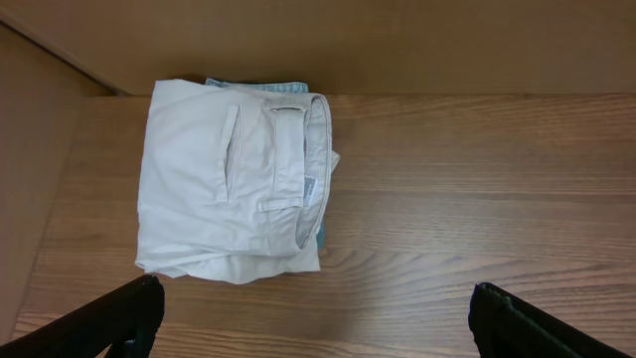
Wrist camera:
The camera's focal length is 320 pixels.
To get my fingers lined up with the cloth located at 235,179, which way and how far do I move sideways?
Answer: Centering the tool tip on the cloth located at 235,179 calls for a sideways translation of 11.0 cm left.
What advance is still needed to bring the fingertips level with the cloth located at 235,179?
Answer: The remaining forward travel before the fingers are even with the cloth located at 235,179 is 30.6 cm.
